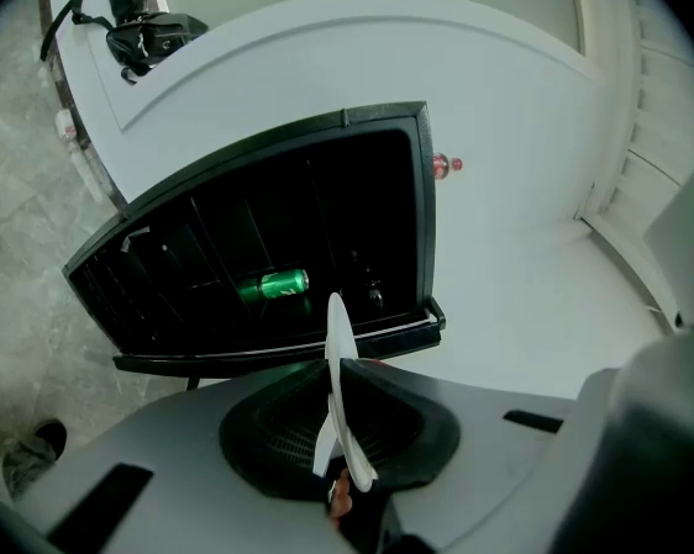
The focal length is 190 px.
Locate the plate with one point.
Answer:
(340, 354)

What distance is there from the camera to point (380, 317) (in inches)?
14.45

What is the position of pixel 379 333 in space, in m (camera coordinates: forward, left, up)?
(0.358, -0.064, -0.112)

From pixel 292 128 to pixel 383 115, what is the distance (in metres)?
0.116

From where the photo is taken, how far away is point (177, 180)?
7.70 inches

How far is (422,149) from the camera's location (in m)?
0.211

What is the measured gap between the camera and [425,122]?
19.0cm

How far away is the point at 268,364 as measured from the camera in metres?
0.351

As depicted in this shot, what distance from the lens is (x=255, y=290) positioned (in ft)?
1.526

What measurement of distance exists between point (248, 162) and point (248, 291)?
0.354 meters

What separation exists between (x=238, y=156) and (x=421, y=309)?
1.328 feet

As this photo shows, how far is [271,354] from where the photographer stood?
35.7cm

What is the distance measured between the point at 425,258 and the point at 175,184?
422mm

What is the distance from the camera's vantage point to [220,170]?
19.9cm

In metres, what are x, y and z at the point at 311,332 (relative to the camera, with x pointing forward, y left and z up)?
(0.369, 0.071, -0.114)
